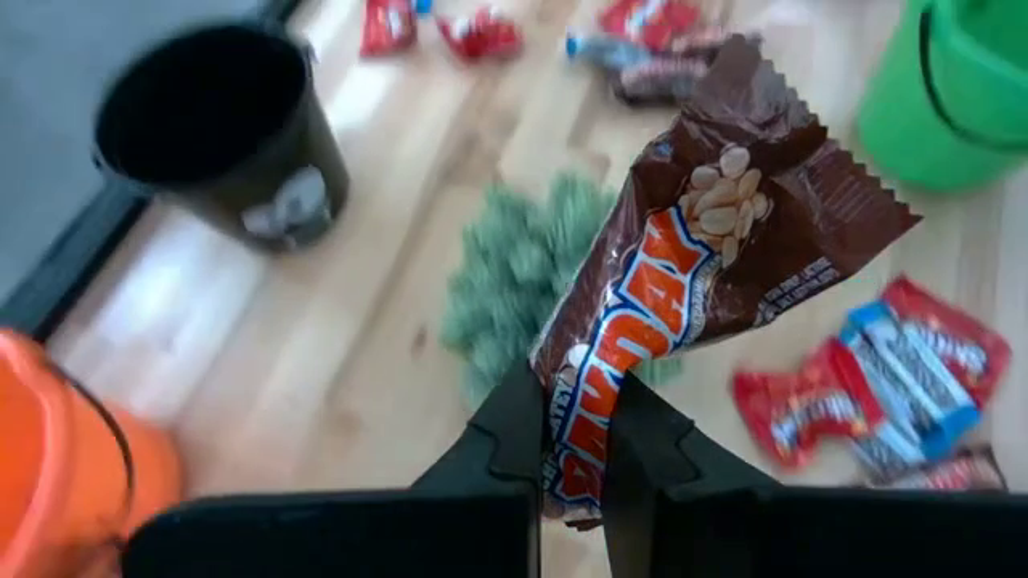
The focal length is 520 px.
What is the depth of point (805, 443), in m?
0.327
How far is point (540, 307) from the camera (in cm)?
26.1
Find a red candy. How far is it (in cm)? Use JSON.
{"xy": [969, 345], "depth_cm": 34.6}
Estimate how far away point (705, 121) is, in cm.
8.5
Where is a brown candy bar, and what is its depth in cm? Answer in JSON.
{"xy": [750, 217], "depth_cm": 8.7}
